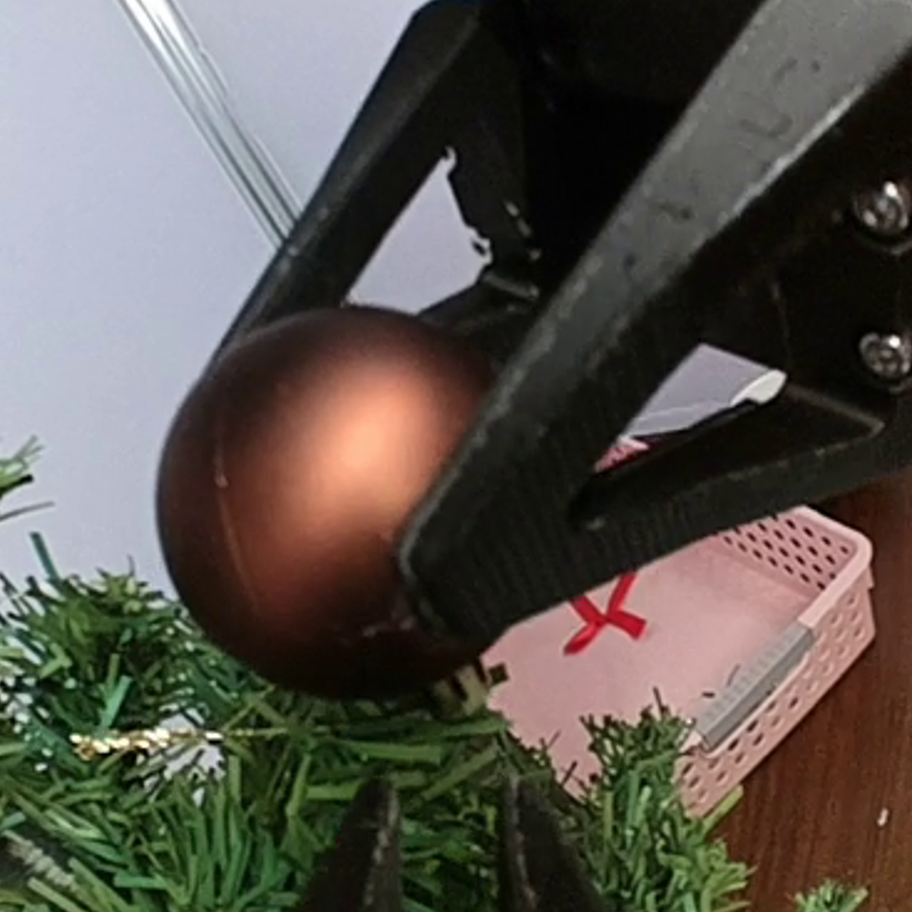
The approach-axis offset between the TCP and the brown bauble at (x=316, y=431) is 0.4 in.
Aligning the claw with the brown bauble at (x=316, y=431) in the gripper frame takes 0.5 in to the left and 1.9 in up.
